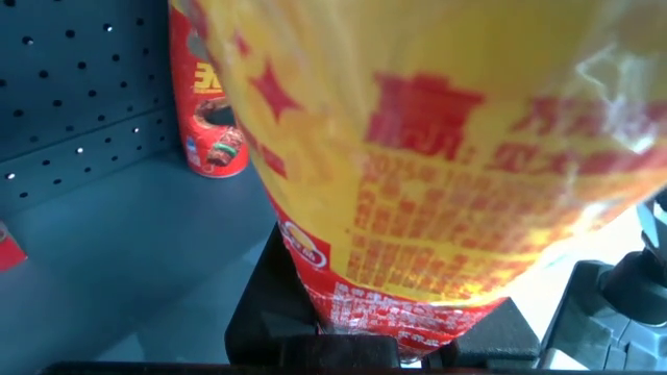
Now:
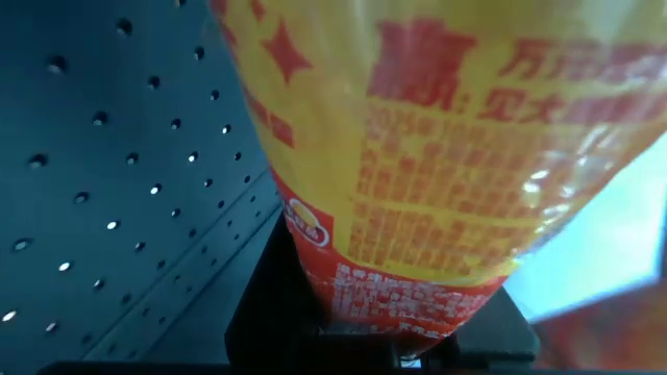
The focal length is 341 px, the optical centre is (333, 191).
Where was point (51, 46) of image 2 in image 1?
out of view
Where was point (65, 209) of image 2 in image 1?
[99, 26]
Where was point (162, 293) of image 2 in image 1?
[122, 131]
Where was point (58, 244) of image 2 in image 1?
[87, 44]
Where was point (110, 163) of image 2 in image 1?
[130, 15]
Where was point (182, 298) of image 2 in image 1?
[133, 149]
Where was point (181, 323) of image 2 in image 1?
[125, 169]
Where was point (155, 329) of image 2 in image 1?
[107, 160]
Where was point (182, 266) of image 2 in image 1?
[142, 120]
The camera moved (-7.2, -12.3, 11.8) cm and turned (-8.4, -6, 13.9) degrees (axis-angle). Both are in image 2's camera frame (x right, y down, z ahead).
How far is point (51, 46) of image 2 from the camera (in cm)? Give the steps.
Match in image 1: out of view, so can't triangulate
Estimated depth ≈ 10.0 cm
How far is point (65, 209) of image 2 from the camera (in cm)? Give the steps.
Match in image 1: (99, 26)
Lens distortion: small
Without the rotation = (99, 26) rotated by (8.4, 6, -13.9) degrees = (96, 34)
Parallax in y = 34 − 209 = -175 px
Pixels from centre = 34 − 191 = -157 px
Depth = (focal length × move down − pixels from centre × move ahead) ÷ parallax = (341 × (-12.3) − (-157) × 11.8) ÷ (-175) = (-4194.3 − (-1852.6)) ÷ (-175) = -2341.7 ÷ (-175) = 13.4 cm
